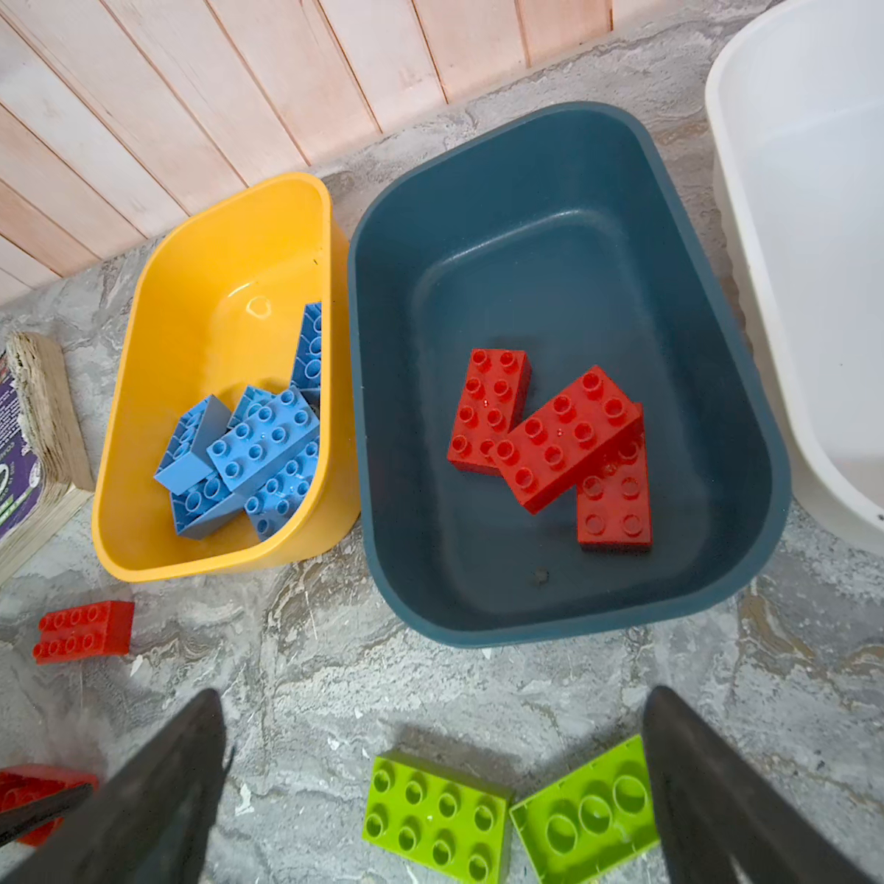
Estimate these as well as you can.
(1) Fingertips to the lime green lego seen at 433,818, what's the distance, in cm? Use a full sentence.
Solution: The gap from the gripper tips to the lime green lego seen at 433,818 is around 15.9 cm.
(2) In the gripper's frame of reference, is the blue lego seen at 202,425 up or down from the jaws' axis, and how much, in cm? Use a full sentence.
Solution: The up/down offset of the blue lego seen at 202,425 from the tool axis, in the gripper's frame, is 5.4 cm down.
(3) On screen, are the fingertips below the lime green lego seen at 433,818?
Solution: No.
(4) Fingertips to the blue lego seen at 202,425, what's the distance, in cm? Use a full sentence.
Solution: The gap from the gripper tips to the blue lego seen at 202,425 is around 28.0 cm.
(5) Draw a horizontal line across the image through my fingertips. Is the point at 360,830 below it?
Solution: Yes.
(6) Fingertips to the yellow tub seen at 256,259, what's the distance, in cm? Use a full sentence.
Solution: The gap from the gripper tips to the yellow tub seen at 256,259 is around 36.9 cm.
